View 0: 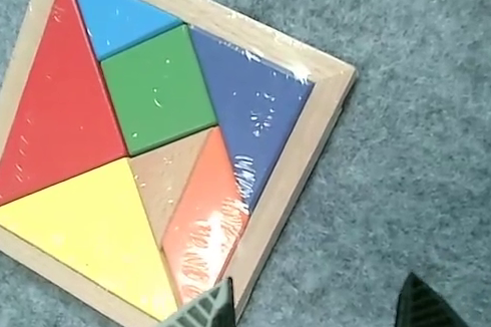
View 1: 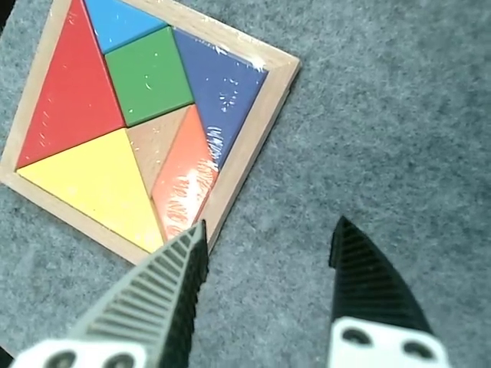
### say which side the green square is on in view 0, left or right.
Left

